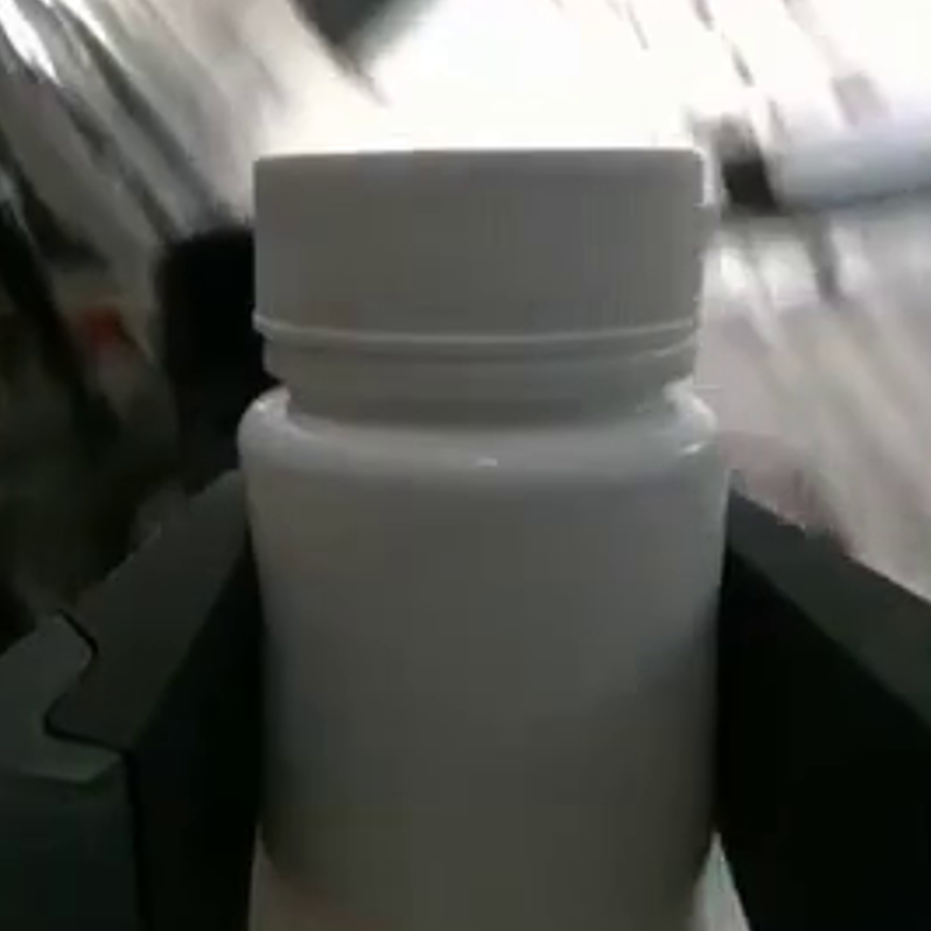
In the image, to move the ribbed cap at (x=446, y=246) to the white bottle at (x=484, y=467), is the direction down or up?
down
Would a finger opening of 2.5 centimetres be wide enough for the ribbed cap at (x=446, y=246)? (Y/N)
Y.
